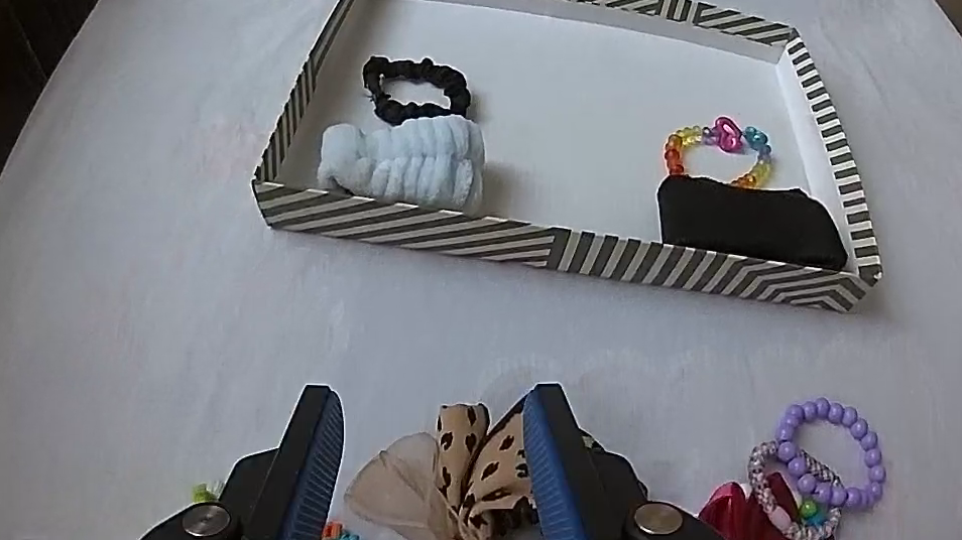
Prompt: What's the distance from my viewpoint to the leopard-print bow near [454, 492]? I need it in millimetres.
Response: Estimated at 221 mm.

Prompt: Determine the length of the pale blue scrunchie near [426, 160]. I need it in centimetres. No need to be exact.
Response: close to 8 cm

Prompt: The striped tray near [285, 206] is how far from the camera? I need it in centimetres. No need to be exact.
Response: It's about 30 cm away.

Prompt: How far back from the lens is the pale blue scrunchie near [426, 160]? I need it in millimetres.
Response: Somewhere near 299 mm.

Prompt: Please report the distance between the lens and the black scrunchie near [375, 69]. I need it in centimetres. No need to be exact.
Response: About 37 cm from the camera.

